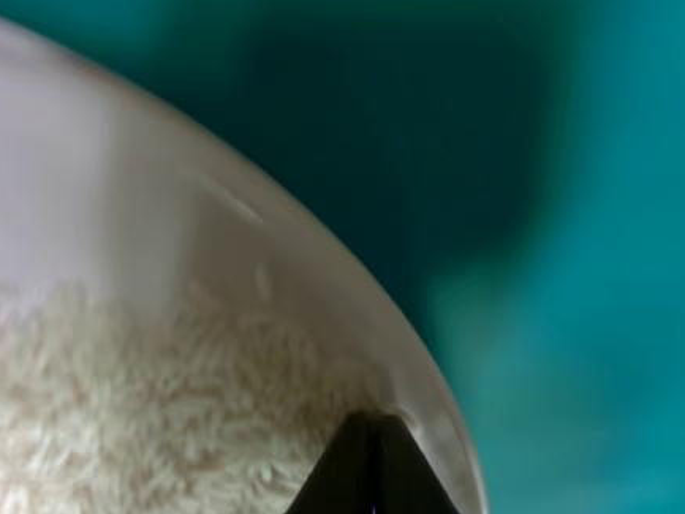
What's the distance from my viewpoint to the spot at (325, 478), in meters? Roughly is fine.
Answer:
It's roughly 0.07m from the lens.
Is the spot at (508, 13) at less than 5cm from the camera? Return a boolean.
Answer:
False
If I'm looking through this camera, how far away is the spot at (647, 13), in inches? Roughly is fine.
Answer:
Looks like 3in.
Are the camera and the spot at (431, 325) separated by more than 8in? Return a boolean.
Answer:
False
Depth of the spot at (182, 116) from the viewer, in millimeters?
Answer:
Estimated at 79mm.
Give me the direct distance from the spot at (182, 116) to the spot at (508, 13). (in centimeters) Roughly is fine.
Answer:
Straight line: 5cm.
